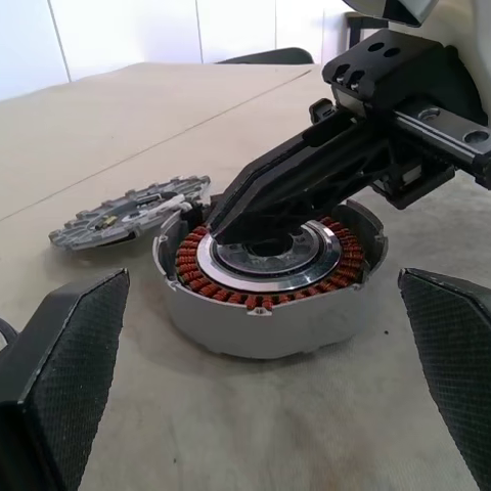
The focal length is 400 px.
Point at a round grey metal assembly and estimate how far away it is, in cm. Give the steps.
Pixel: (122, 219)
Opposite edges: (57, 246), (209, 182)
Size in the image = √((209 - 57)² + (246 - 182)²) = 165 px
Real size ≈ 8.6 cm
Distance from the camera = focal length × real size / size in the image = 400 × 8.6 / 165 = 20.8 cm
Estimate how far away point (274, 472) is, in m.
0.109
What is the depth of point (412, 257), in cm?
18.5
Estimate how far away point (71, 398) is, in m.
0.068
